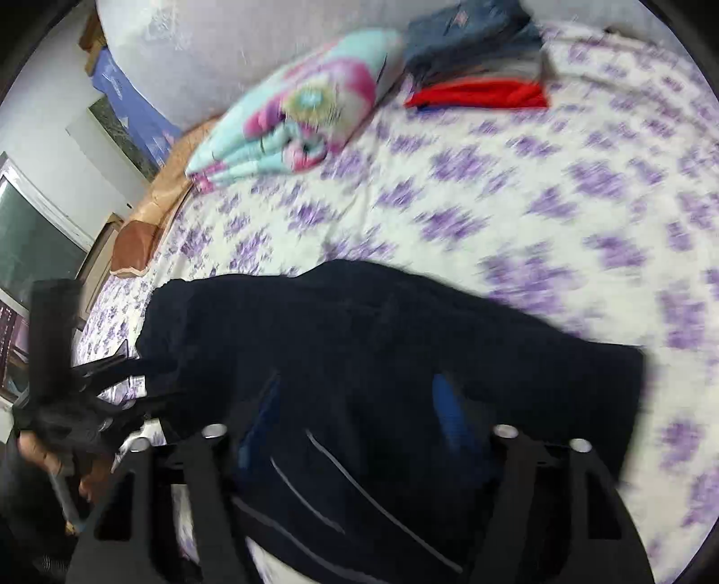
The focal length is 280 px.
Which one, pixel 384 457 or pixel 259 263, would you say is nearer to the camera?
pixel 384 457

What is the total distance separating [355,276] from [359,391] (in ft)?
0.306

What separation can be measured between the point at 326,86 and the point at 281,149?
0.125 meters

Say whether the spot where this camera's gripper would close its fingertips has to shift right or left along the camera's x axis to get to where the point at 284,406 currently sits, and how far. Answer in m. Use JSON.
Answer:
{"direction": "left", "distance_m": 0.061}

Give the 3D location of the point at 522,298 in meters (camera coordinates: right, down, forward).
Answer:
(0.124, -0.005, 0.185)

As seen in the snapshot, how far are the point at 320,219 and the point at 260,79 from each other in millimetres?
742

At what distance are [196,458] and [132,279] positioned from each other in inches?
29.43

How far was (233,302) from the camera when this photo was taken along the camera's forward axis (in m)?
0.259

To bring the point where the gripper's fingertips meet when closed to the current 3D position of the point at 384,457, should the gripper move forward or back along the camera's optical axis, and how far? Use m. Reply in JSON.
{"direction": "forward", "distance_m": 0.030}

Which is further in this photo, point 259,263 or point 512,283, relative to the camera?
point 259,263

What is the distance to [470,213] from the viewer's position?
0.240 meters

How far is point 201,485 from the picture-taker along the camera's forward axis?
0.051 metres

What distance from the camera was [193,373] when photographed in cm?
24.5

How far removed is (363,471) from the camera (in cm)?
15.9

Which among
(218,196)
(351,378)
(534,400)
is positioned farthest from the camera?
(218,196)

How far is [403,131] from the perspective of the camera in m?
0.349

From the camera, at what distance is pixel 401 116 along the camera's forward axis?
0.378m

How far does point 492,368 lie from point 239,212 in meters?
0.428

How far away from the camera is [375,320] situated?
20.5cm

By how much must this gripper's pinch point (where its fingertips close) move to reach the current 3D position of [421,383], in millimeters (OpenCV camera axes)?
(39, 15, 47)

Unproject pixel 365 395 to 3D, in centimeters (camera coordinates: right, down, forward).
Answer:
(0.3, 6.2, 18.4)

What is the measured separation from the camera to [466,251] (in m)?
0.224

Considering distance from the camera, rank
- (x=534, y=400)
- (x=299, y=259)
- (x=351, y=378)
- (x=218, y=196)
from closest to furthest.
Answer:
(x=534, y=400)
(x=351, y=378)
(x=299, y=259)
(x=218, y=196)

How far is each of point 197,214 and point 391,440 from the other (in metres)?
0.564

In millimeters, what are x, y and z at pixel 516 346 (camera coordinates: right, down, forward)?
(103, 27, 162)

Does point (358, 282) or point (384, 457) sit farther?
point (358, 282)

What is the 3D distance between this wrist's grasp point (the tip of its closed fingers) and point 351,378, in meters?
0.067
